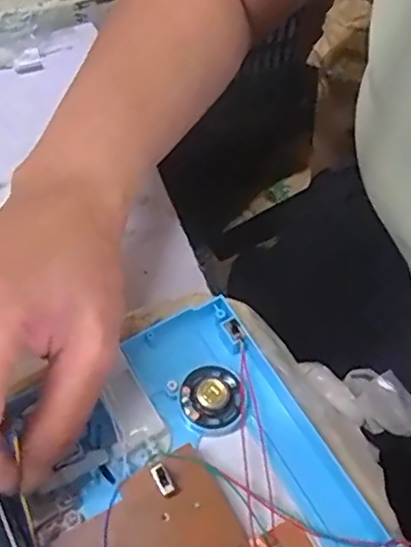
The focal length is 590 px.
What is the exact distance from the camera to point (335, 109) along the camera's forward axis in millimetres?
647

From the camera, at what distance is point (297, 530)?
0.811 ft

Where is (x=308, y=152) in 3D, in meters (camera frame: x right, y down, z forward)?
(0.190, -0.227, 1.105)

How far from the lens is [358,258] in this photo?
0.461 m

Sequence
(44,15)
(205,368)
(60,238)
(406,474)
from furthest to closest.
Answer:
(44,15) > (406,474) > (205,368) > (60,238)

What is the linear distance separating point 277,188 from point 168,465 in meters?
0.766

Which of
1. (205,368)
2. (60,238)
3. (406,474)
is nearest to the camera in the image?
(60,238)

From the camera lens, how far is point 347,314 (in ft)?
1.526

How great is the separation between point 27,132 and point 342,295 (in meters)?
0.265

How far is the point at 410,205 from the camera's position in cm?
27.2

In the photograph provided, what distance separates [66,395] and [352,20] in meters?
0.492

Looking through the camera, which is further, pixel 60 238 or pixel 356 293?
pixel 356 293

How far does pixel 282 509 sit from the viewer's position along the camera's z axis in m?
0.253

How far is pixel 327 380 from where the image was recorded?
0.285 meters

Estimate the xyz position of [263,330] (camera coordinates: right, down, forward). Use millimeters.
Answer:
(28, 28, 294)

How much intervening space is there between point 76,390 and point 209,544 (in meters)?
0.084

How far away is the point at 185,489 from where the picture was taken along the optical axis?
246 mm

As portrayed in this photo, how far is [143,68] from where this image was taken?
0.906 ft

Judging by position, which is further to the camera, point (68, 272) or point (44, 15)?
point (44, 15)

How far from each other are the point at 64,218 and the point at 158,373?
0.100 m

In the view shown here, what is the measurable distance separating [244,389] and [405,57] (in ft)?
0.510

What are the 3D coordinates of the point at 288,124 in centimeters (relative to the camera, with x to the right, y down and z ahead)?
(15.4, -28.1, 110.9)

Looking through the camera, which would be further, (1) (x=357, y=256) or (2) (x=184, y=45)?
(1) (x=357, y=256)
